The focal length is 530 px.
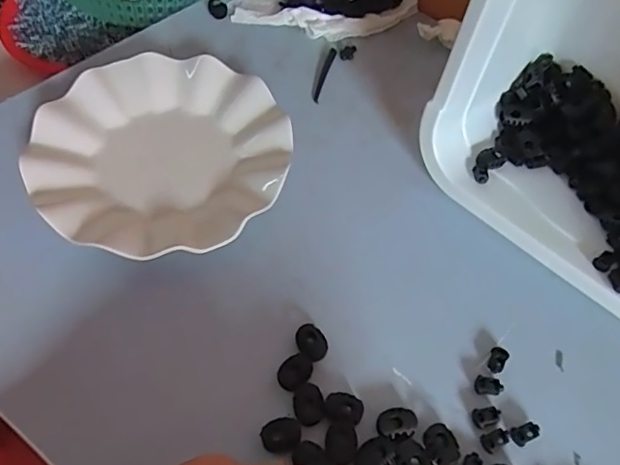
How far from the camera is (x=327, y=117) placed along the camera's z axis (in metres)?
0.432

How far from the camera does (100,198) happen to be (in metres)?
0.372

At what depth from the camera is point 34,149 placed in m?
0.377

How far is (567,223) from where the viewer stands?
14.51 inches

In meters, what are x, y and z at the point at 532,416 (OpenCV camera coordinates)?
(0.127, 0.105, 0.303)

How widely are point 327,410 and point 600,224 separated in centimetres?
22.9

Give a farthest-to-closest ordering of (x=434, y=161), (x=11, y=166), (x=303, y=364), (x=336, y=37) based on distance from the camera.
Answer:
(x=336, y=37), (x=11, y=166), (x=434, y=161), (x=303, y=364)

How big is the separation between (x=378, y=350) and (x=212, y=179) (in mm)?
173

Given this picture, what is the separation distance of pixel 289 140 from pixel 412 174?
0.306 ft

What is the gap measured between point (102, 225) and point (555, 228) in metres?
0.308

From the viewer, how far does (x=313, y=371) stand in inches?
12.33

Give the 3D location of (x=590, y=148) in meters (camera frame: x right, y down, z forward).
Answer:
(0.203, -0.061, 0.383)

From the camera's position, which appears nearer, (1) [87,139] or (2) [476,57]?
(2) [476,57]

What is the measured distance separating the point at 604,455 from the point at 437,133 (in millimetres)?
219

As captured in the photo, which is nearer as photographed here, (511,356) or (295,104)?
(511,356)

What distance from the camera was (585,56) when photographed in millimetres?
395

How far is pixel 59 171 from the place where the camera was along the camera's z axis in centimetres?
37.8

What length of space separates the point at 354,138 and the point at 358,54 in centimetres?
11.5

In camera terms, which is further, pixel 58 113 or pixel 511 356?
pixel 58 113

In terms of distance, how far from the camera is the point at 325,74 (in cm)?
46.2

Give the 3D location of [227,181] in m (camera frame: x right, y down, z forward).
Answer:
(-0.060, -0.037, 0.388)

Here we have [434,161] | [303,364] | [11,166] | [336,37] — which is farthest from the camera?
[336,37]

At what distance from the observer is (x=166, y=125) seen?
41.9 cm
